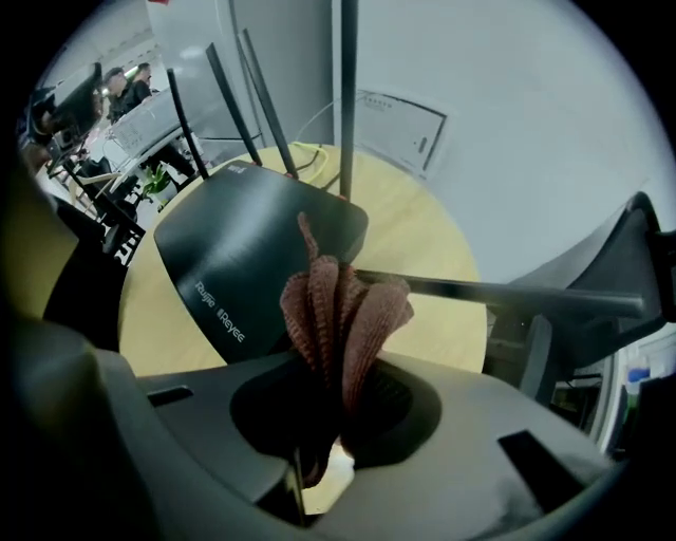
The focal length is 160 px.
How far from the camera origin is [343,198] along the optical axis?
165 millimetres

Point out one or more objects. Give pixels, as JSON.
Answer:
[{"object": "cloth", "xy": [343, 312]}]

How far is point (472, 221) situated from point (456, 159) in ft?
0.64

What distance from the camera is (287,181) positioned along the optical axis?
0.17 meters

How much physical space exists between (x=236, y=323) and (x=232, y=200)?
0.14m

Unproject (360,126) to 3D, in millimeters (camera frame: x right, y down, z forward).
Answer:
(75, -481, 434)

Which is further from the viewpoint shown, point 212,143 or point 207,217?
point 212,143

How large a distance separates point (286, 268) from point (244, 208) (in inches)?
3.64

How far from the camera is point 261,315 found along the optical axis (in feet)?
0.42

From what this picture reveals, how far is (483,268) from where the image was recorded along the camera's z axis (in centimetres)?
45.9

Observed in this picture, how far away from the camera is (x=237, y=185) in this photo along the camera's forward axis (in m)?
0.17

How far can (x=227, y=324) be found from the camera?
0.11 meters

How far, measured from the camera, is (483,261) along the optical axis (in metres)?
0.44

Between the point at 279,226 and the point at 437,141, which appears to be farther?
the point at 437,141

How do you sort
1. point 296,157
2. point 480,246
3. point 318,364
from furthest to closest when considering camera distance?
point 480,246, point 296,157, point 318,364

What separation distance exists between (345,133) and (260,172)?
0.419ft

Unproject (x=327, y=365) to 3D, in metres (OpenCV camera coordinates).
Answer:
(-0.006, 0.054, 0.079)

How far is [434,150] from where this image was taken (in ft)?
1.12
